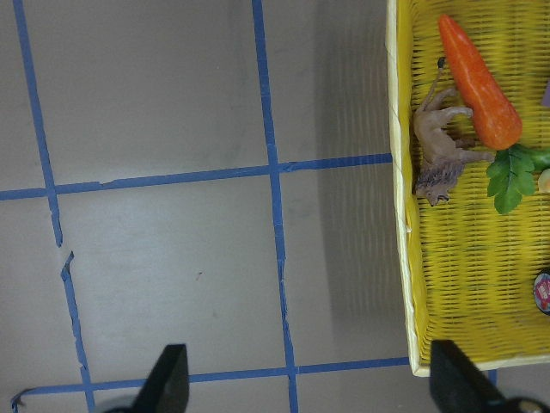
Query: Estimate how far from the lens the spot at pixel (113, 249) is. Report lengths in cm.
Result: Approx. 45.1 centimetres.
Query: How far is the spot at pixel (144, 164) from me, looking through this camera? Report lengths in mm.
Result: Approx. 434 millimetres.
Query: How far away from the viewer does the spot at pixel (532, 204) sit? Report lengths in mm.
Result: Approx. 431 millimetres.
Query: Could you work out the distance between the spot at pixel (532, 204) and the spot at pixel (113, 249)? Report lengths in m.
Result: Approx. 0.463 metres.
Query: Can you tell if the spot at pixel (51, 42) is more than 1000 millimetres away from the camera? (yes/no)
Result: No.
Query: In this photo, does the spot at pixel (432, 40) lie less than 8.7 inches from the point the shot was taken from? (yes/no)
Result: No.
